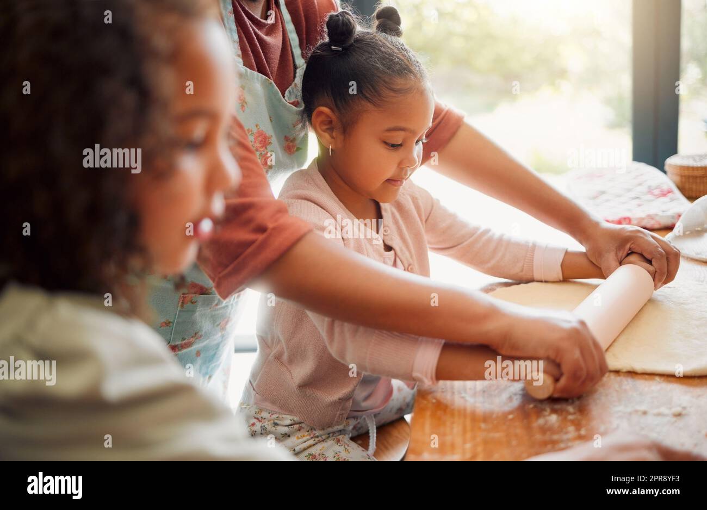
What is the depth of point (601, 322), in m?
1.01
